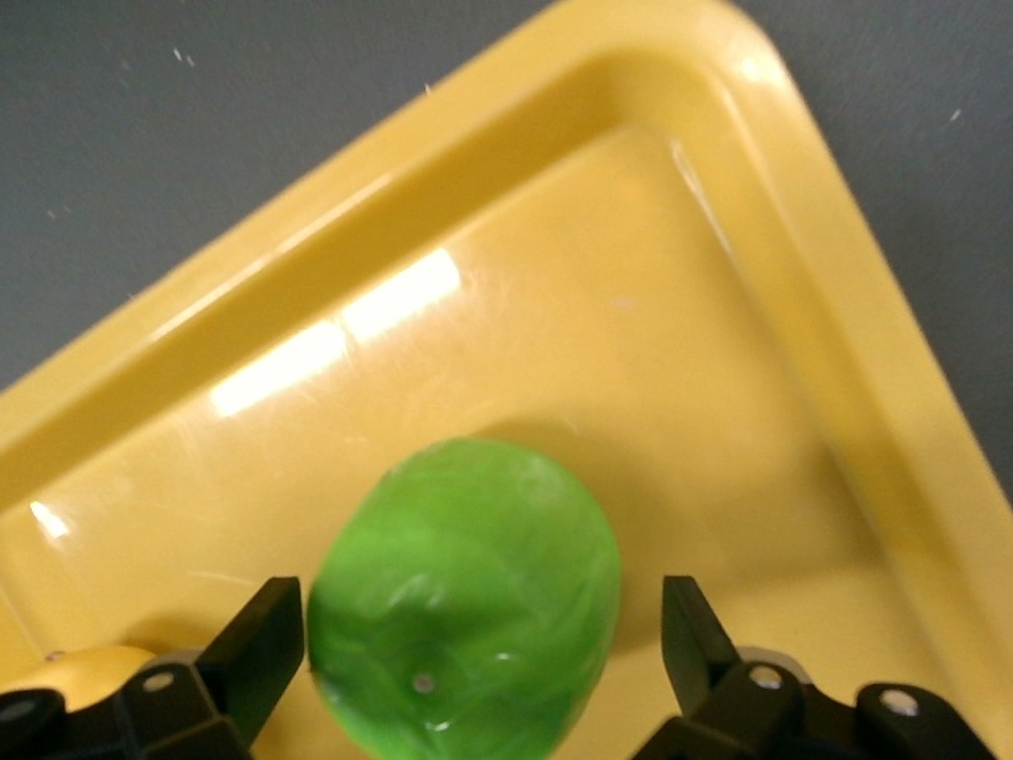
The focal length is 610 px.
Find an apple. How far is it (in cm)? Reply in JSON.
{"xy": [466, 602], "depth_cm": 12.3}
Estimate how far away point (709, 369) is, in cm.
17.0
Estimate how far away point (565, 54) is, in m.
0.142
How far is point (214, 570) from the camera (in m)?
0.209
